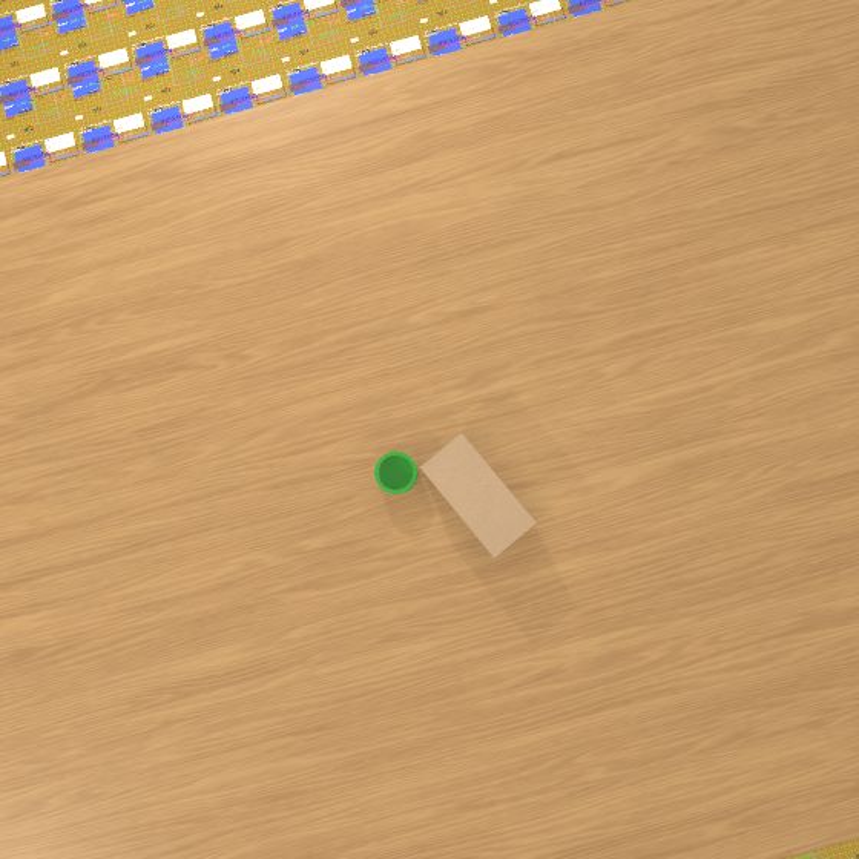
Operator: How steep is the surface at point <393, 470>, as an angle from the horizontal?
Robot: 1°.
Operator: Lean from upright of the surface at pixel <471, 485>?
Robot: 90°.
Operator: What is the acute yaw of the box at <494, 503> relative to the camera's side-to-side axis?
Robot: 51°.
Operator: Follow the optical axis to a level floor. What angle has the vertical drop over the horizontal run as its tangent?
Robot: 83°.
